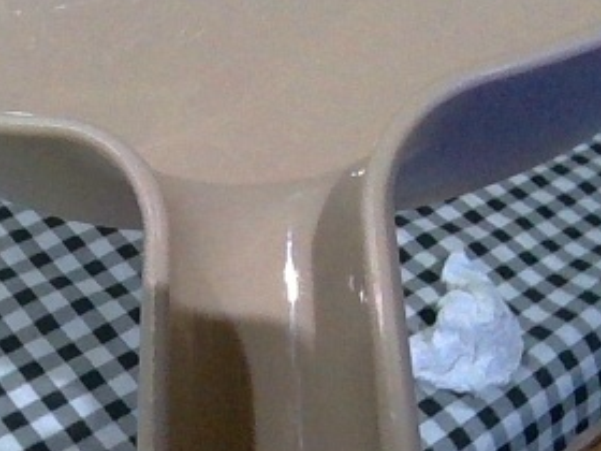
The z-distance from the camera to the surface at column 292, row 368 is 10.3 cm.
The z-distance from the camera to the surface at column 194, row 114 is 17.9 cm.
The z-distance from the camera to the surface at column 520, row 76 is 9.7 cm.
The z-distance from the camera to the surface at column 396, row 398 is 7.9 cm.
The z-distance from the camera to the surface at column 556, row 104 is 10.7 cm.
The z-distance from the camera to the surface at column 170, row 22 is 19.0 cm.
